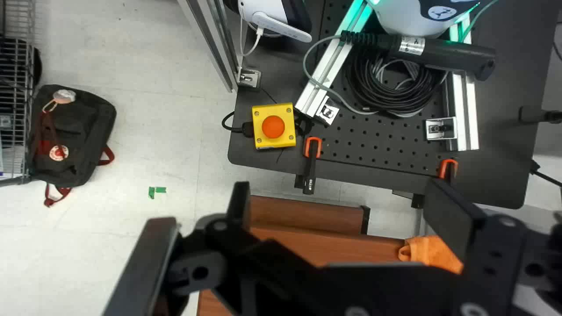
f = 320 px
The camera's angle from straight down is 2°.
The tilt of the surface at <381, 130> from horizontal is 2°.
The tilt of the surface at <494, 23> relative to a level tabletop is 0°.
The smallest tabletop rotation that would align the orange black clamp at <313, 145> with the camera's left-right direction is 87°.
